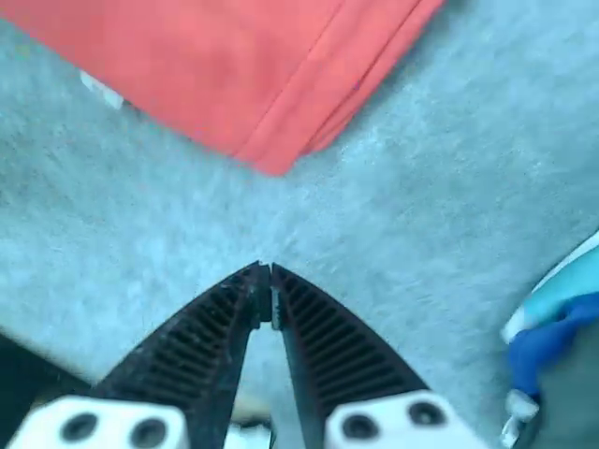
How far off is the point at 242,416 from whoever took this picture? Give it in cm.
About 26.4 centimeters

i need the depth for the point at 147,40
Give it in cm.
About 14.2 centimeters

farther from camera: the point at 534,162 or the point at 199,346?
The point at 534,162

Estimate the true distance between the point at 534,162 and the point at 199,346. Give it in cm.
About 14.5 centimeters

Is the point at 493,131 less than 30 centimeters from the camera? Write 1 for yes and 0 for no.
1

